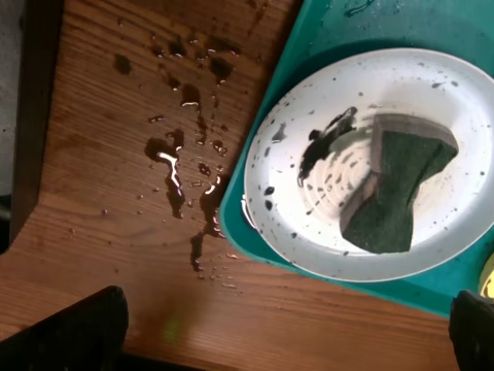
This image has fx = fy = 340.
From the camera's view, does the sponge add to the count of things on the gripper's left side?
no
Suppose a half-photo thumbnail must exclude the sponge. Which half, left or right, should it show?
left
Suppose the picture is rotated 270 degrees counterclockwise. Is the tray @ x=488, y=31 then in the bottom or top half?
bottom
